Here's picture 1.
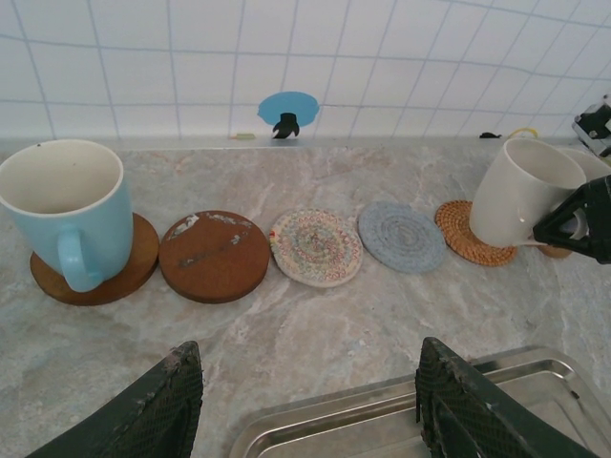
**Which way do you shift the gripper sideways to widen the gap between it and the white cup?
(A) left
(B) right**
(A) left

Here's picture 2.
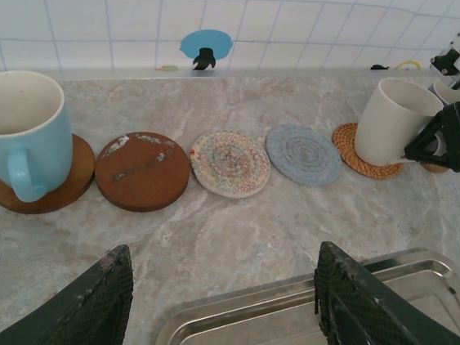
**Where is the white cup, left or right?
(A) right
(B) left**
(A) right

